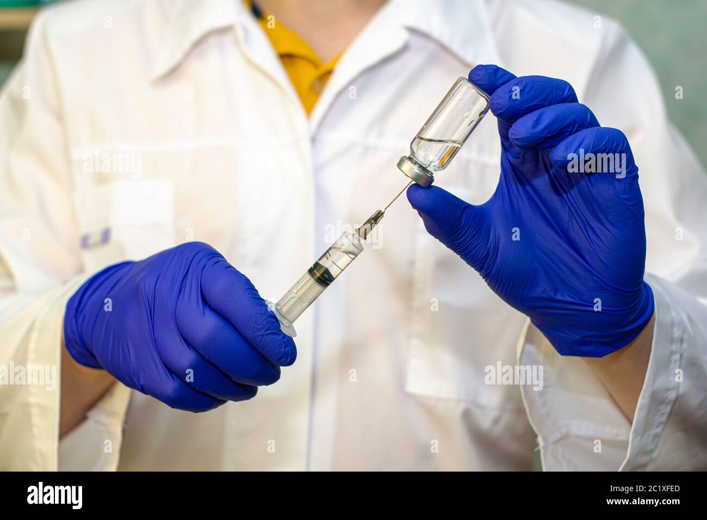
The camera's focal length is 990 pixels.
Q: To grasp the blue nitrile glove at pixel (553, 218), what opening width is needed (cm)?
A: 10.0 centimeters.
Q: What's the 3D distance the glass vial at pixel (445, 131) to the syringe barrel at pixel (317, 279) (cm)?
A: 10.2 centimeters.
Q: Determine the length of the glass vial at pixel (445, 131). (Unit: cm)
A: 5.8 centimeters.
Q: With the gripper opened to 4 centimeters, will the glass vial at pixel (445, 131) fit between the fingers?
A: Yep.
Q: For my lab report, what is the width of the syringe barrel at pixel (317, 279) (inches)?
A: 0.5 inches.
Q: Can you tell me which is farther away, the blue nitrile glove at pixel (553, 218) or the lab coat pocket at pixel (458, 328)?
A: The lab coat pocket.
